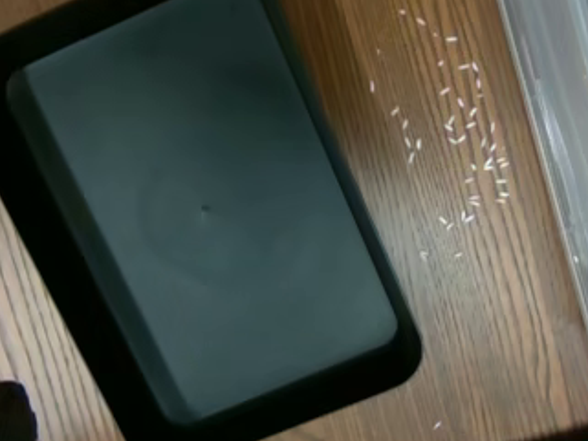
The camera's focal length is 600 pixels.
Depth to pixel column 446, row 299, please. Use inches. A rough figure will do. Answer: 15 in
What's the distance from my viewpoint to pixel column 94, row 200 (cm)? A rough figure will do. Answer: 38 cm
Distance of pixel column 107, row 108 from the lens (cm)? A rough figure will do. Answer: 37 cm
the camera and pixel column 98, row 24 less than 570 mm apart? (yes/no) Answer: yes
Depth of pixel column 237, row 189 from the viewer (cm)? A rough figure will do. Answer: 37 cm
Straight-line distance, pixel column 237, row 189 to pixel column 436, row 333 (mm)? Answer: 158 mm
